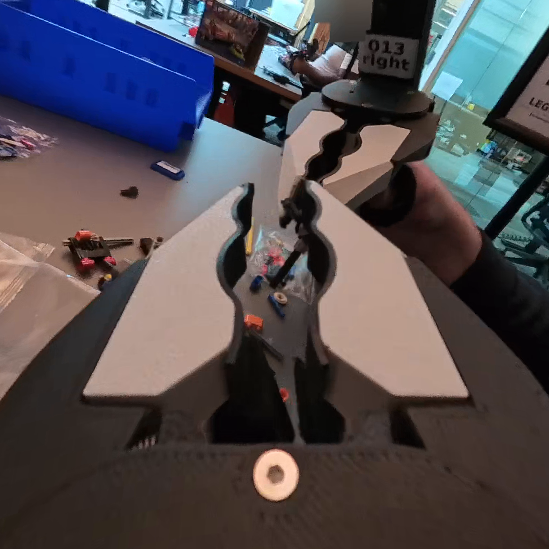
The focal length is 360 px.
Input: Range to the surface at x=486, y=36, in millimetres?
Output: About 3149 mm
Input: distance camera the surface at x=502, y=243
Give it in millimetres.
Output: About 2965 mm
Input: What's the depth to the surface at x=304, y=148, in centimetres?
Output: About 19.0 cm
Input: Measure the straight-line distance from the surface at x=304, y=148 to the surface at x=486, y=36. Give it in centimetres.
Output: About 421.4 cm
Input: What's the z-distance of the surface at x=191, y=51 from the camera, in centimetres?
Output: About 54.3 cm
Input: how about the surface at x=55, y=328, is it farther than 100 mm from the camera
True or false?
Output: True
